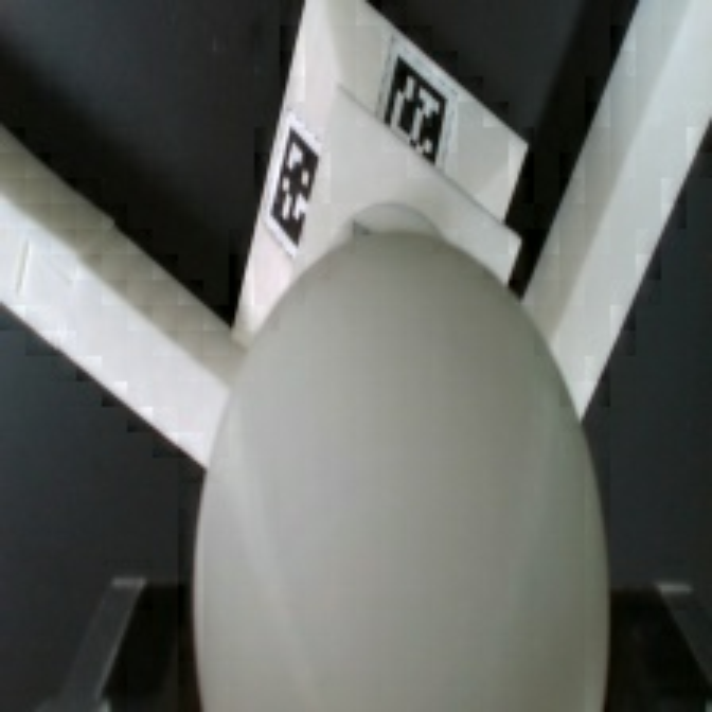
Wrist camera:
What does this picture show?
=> A large, smooth, grey-white rounded object fills the middle of a close-up view, with white angled pieces and black-and-white square markers behind it against a dark background.
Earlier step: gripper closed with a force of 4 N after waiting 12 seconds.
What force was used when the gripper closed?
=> 4 N
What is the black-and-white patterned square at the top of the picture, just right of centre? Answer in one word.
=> marker
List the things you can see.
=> rounded grey-white object, white bars, white panels, two square markers
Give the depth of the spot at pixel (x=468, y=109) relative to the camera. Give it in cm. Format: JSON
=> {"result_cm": 17.9}
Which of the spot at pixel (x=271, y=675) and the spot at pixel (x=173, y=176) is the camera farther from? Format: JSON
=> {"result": "spot at pixel (x=173, y=176)"}
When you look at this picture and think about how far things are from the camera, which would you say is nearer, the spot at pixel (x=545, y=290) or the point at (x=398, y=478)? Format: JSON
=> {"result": "point at (x=398, y=478)"}
